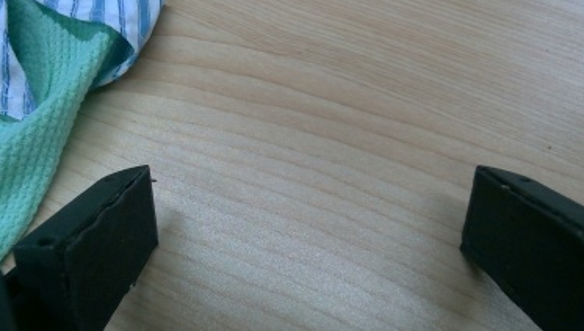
pixel column 122, row 248 vs the garment at column 2, row 167, which is further away
Format: JSON
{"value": "garment at column 2, row 167"}
Camera-wise, pixel column 113, row 229 or pixel column 207, row 77, which is closer? Format: JSON
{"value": "pixel column 113, row 229"}
Give me the range from the camera to pixel column 454, row 239. Measure in inches. Roughly is fine. Format: JSON
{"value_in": 4}
Which one's further back, pixel column 547, row 319 or pixel column 188, row 192? Format: JSON
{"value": "pixel column 188, row 192"}
Estimate depth: pixel column 445, row 327. Measure in inches. Roughly is fine. Format: JSON
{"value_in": 3}
